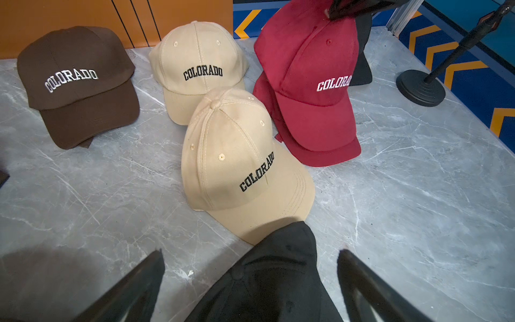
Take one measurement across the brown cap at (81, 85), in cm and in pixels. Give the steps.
Real size ~ 18.4 cm
Edge pixels: (58, 30), (101, 132)
Apparent size = sqrt((101 - 58)**2 + (132 - 30)**2) = 111 px
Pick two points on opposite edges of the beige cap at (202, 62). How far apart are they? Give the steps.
Real size ~ 18.0 cm
Edge pixels: (163, 87), (235, 42)
Apparent size = sqrt((235 - 163)**2 + (87 - 42)**2) = 85 px
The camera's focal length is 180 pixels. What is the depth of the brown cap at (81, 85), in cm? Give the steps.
Depth = focal length * real size / apparent size = 180 * 18.4 / 111 = 29.8 cm
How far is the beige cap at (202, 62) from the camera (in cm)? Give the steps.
Depth = focal length * real size / apparent size = 180 * 18.0 / 85 = 38.1 cm
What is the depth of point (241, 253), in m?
0.274
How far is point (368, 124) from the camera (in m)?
0.412
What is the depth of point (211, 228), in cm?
28.6
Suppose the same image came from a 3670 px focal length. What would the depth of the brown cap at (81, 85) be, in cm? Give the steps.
Depth = focal length * real size / apparent size = 3670 * 18.4 / 111 = 608.4 cm
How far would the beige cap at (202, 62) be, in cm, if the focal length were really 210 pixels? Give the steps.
Depth = focal length * real size / apparent size = 210 * 18.0 / 85 = 44.5 cm
